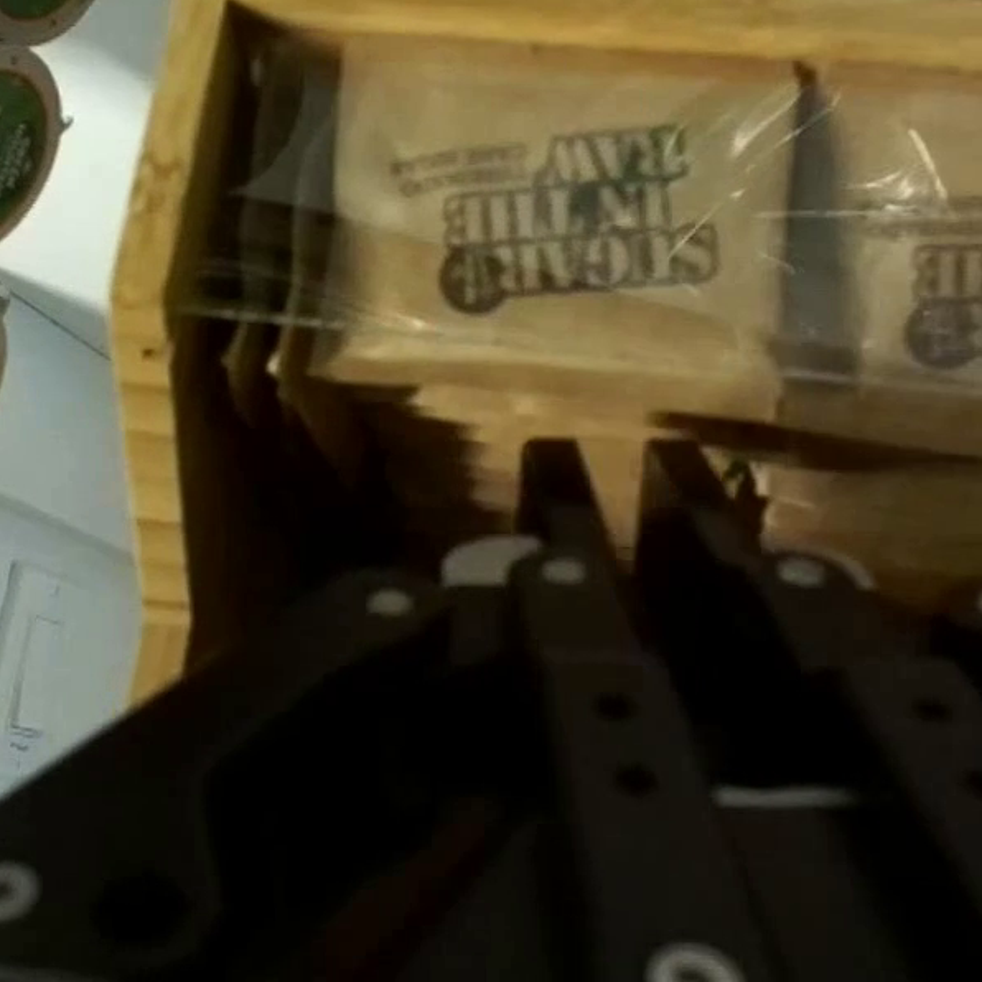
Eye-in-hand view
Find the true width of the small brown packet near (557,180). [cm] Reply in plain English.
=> To grasp the small brown packet near (557,180), the gripper must open about 5.9 centimeters.
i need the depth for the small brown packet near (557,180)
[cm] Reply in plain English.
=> In this image, the depth of the small brown packet near (557,180) is roughly 16.3 centimeters.
